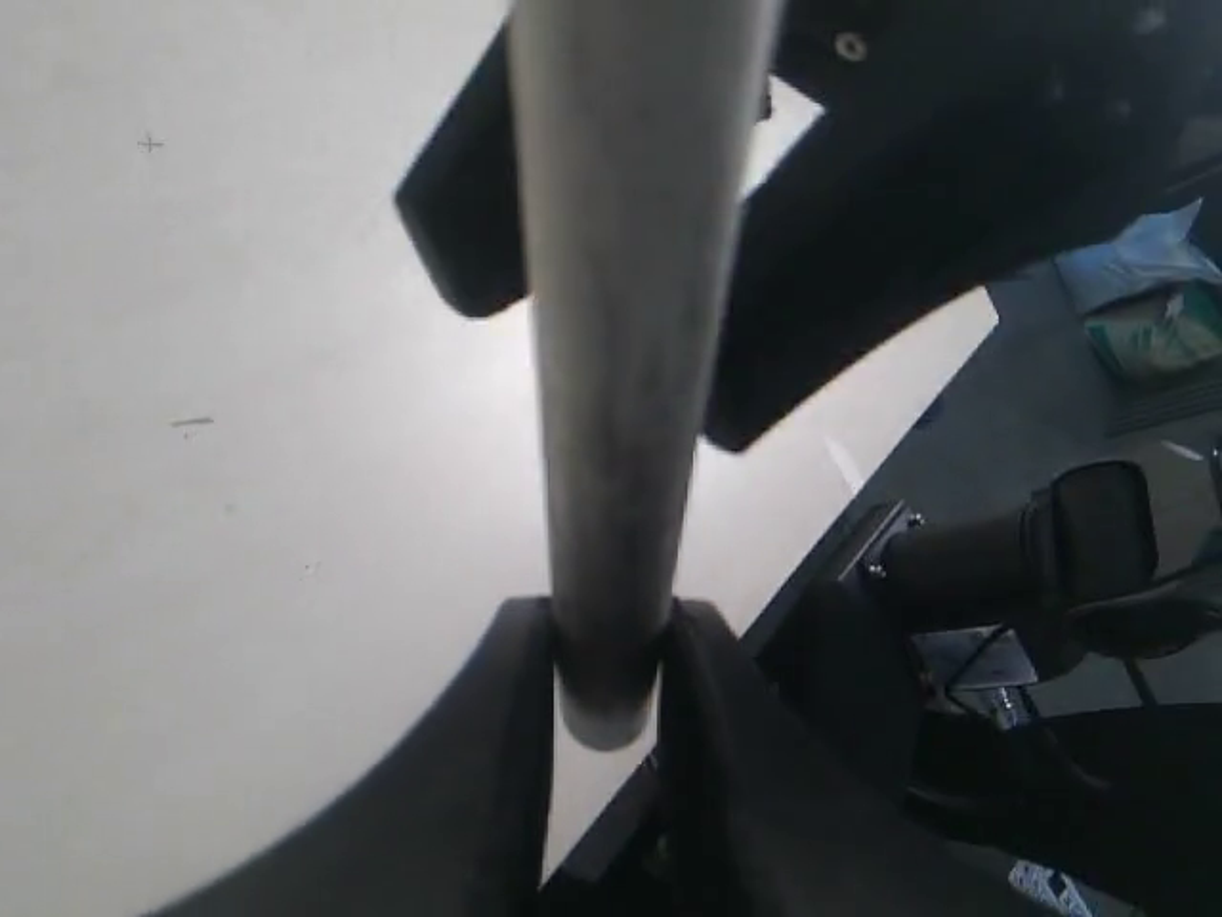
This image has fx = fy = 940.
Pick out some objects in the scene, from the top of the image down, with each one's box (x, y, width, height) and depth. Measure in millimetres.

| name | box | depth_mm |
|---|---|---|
| plastic bag | [1054, 199, 168, 116] | 3535 |
| plastic bag | [1085, 285, 137, 97] | 3517 |

